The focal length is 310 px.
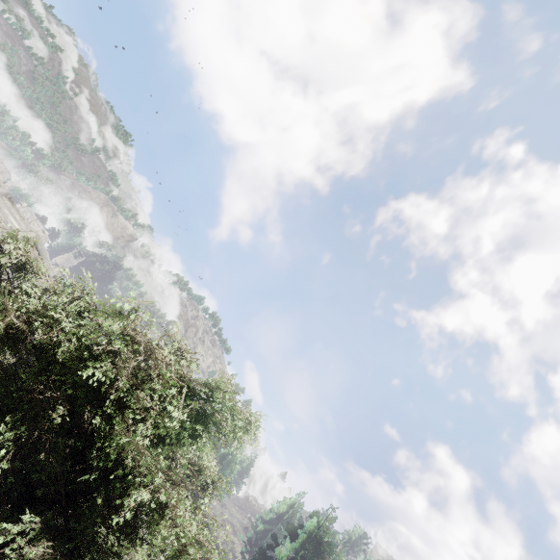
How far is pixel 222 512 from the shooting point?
60855mm

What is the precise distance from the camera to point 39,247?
1682 centimetres

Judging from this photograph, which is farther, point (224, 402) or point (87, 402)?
point (224, 402)

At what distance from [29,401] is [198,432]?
11.0 ft

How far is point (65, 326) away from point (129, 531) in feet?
13.7

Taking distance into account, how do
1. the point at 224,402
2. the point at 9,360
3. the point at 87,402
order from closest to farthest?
the point at 87,402, the point at 224,402, the point at 9,360

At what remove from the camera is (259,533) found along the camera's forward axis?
35.2m

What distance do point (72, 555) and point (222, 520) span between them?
2539 inches

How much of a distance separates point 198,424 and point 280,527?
44.4m

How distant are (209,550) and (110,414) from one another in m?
2.86

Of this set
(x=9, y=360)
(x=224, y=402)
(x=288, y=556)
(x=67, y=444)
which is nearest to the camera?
(x=224, y=402)

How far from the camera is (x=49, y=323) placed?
6034mm

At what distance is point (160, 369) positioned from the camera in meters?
4.79

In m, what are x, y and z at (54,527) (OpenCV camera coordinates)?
(-3.70, 4.07, 4.81)

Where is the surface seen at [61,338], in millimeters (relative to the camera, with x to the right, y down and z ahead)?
(-4631, 1252, 6343)

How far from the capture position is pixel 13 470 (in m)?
5.40

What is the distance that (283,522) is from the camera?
36733mm

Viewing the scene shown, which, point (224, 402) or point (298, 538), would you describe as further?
point (298, 538)

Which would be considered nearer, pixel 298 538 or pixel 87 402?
pixel 87 402

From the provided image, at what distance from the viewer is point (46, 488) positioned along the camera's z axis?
16.9 feet

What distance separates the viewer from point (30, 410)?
524cm

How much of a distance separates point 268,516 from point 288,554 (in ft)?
60.9

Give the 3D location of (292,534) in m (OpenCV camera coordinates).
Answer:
(0.85, 19.26, 22.62)
